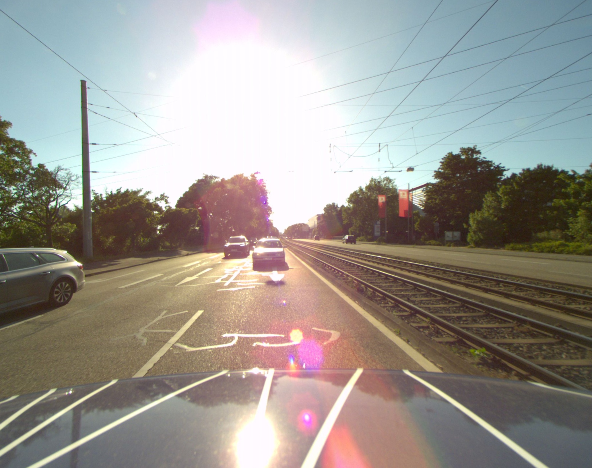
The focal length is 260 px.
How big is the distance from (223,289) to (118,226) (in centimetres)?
1709

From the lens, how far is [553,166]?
96.5 ft

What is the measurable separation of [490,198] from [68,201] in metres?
40.5

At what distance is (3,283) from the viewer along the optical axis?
4.50 meters

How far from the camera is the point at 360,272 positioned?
12.7 m

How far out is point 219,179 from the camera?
62673 mm

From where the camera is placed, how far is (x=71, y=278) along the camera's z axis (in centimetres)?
611

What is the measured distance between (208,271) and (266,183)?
64719mm

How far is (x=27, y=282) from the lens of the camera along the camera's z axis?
194 inches

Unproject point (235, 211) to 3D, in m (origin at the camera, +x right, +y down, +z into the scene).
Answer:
(-11.90, -4.27, 48.96)

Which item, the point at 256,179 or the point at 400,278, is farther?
the point at 256,179

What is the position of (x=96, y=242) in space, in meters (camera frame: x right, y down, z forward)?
(-18.54, 0.81, 22.45)

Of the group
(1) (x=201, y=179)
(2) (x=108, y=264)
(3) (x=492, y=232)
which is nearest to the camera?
(2) (x=108, y=264)

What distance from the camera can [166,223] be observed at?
28980 millimetres

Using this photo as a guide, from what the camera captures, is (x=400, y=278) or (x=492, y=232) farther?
(x=492, y=232)

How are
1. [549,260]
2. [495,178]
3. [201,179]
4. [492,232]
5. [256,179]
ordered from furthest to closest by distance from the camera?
[256,179] → [201,179] → [495,178] → [492,232] → [549,260]

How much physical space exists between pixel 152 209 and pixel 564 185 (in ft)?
122

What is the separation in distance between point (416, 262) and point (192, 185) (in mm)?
66854

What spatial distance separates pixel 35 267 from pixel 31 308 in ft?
3.04

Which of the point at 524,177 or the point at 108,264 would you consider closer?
the point at 108,264

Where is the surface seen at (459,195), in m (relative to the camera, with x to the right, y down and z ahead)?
(22.11, -5.31, 38.37)

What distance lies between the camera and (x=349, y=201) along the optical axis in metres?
62.4

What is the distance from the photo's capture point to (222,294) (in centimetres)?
744
